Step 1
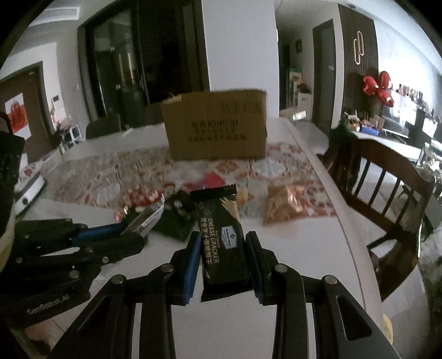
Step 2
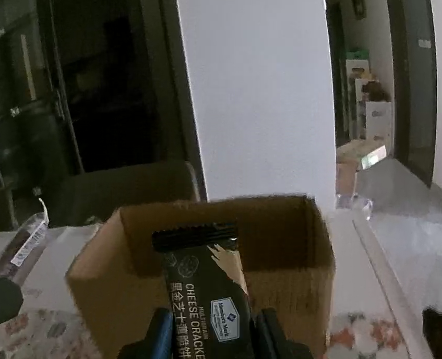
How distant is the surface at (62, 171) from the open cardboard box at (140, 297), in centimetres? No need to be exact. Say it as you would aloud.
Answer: one hundred sixty-seven centimetres
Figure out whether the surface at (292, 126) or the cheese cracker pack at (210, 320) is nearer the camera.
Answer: the cheese cracker pack at (210, 320)
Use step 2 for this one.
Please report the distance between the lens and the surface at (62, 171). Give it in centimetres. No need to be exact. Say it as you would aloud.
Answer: one hundred sixty-eight centimetres
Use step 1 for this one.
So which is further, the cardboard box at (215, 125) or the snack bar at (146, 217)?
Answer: the cardboard box
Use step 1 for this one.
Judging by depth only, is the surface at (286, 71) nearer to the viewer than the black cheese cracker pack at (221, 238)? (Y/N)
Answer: N
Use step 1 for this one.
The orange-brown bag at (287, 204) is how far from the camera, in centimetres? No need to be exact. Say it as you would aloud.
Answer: twenty-two centimetres
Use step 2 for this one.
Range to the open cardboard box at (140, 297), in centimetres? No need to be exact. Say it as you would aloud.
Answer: twenty-four centimetres
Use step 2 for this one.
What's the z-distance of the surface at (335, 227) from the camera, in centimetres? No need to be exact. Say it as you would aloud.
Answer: fifty-six centimetres
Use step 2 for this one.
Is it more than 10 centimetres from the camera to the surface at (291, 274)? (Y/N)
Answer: Y
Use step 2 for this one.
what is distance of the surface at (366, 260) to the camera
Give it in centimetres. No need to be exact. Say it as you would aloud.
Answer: forty-six centimetres
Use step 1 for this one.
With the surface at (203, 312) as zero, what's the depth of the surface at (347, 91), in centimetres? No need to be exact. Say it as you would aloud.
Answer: one hundred forty-five centimetres
